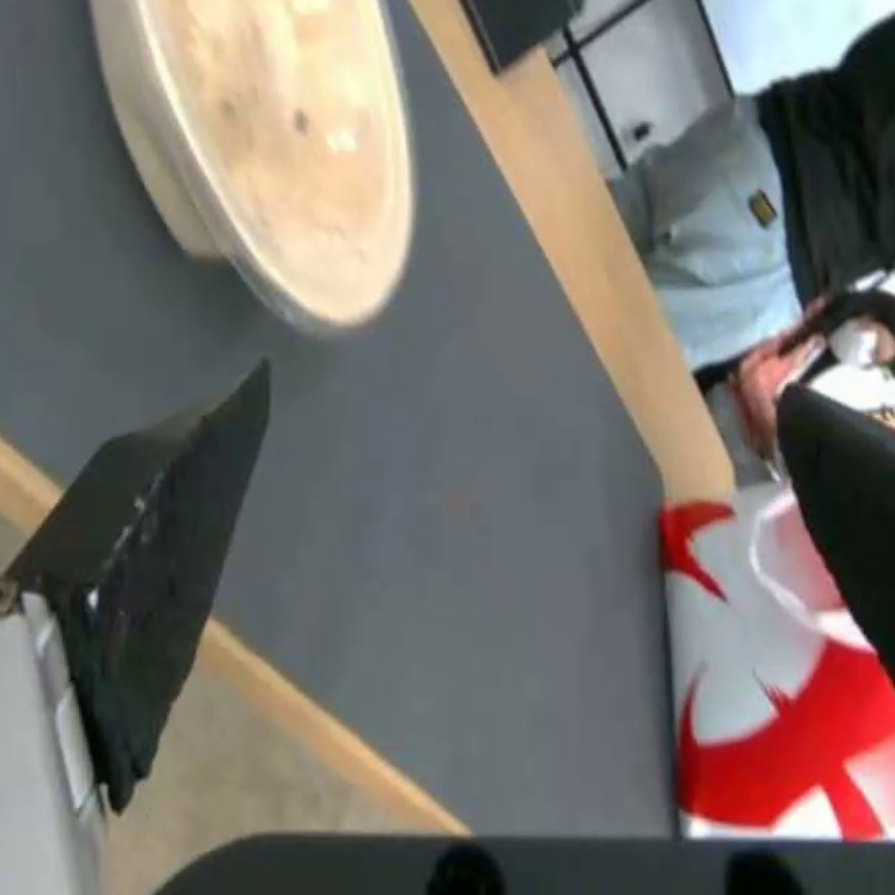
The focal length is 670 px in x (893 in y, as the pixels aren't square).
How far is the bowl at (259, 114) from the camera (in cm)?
29.4
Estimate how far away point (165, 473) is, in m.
0.094
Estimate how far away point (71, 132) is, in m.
0.252
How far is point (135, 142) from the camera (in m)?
0.252
